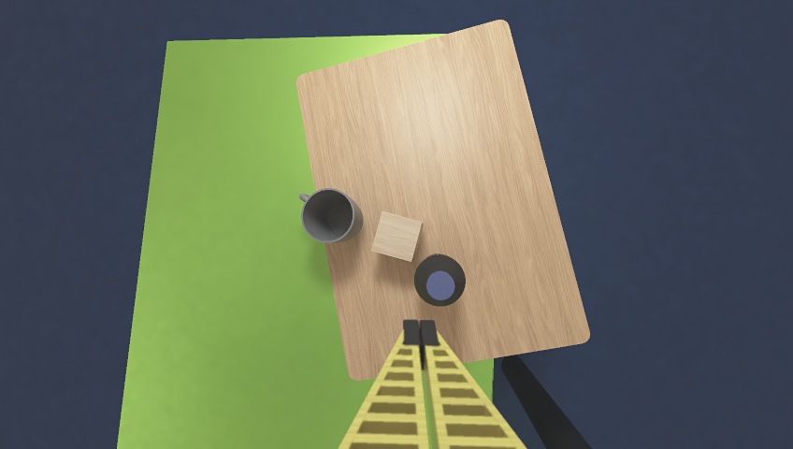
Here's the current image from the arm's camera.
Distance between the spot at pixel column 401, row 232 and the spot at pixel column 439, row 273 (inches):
6.0 in
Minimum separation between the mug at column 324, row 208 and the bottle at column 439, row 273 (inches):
4.5 in
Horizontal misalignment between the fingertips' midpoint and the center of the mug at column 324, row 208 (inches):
7.0 in
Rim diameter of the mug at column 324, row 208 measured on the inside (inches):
3.0 in
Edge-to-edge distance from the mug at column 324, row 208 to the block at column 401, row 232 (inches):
1.2 in
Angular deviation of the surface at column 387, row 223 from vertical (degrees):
90 degrees
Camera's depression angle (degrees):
82 degrees
